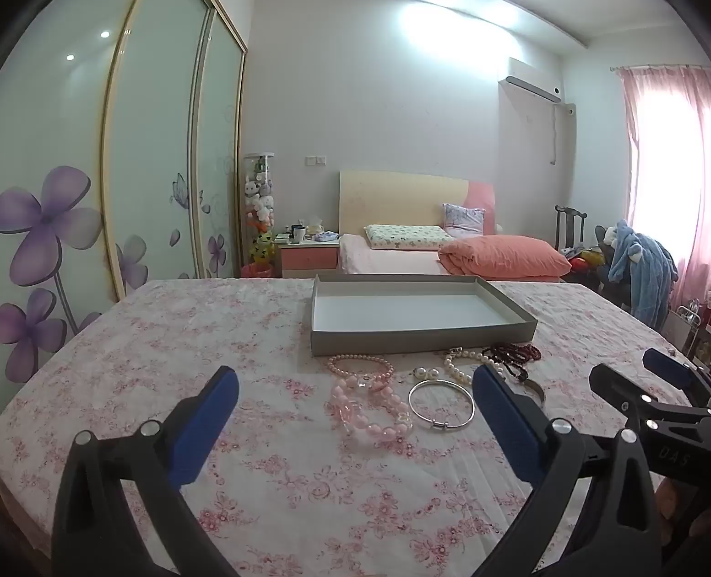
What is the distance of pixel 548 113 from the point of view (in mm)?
2136

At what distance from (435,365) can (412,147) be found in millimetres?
2358

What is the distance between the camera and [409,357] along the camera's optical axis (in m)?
0.334

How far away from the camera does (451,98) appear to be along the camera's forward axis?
2.064 metres

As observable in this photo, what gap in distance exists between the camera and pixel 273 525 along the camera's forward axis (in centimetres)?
13.3

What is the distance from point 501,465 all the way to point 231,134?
2.482 meters

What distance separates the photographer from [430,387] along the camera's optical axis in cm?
28.0

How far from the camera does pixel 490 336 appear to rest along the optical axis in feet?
1.130

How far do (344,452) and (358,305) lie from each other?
284mm

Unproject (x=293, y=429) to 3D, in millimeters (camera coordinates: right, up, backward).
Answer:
(-55, -125, -223)

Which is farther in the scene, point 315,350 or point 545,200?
point 545,200

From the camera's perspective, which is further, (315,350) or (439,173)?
(439,173)

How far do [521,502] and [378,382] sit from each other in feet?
0.610

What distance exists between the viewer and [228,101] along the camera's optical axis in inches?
65.23

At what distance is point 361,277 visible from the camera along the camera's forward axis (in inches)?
20.27

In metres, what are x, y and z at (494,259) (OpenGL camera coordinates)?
(0.700, 0.146, -1.297)

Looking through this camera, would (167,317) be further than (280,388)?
Yes
